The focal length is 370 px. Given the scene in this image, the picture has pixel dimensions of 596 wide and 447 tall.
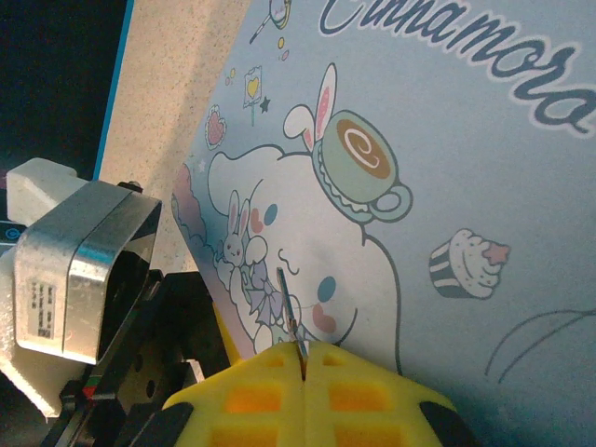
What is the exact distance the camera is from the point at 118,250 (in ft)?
0.322

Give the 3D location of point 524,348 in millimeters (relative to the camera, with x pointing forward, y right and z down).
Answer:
(61, 38, 21)

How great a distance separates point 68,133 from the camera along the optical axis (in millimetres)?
593

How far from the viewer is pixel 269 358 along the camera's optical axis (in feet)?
0.266

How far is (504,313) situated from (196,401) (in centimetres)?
5.7

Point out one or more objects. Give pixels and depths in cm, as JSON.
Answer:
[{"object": "tin", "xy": [447, 141], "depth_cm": 7.5}]

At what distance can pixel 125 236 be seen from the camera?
10.3 cm

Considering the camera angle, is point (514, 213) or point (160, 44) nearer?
point (514, 213)

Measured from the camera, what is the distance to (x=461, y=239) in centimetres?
7.1

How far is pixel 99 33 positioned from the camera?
22.81 inches

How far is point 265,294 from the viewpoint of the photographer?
117 mm

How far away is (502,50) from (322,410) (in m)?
0.074

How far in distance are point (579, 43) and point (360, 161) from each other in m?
0.047

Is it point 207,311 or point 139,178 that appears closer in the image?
point 207,311

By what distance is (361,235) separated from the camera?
0.089 meters

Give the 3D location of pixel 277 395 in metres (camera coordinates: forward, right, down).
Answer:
(0.070, -0.004, 0.032)

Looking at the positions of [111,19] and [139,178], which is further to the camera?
[111,19]
